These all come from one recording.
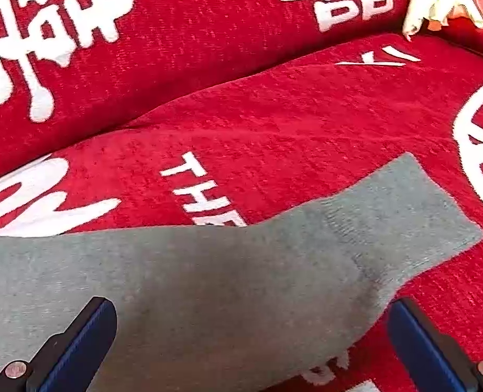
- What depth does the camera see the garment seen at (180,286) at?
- 0.17 metres.
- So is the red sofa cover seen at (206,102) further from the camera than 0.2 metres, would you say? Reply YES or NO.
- YES.
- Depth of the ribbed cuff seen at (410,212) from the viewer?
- 0.17 metres.
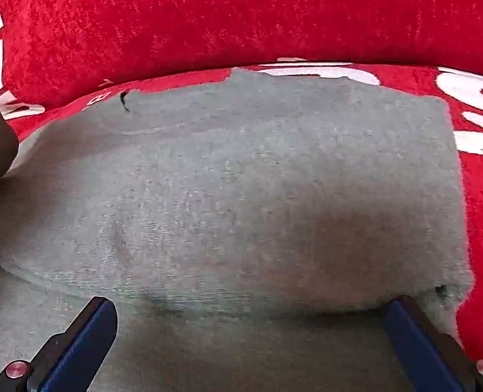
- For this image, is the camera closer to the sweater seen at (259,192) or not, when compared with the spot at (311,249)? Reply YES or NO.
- NO.
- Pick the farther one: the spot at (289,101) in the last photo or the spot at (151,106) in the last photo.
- The spot at (151,106) in the last photo.
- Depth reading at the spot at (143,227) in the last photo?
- 0.18 metres.
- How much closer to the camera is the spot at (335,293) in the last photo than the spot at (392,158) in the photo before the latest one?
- 0.08 metres.
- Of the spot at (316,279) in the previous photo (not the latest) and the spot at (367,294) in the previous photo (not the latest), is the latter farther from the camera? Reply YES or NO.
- NO.
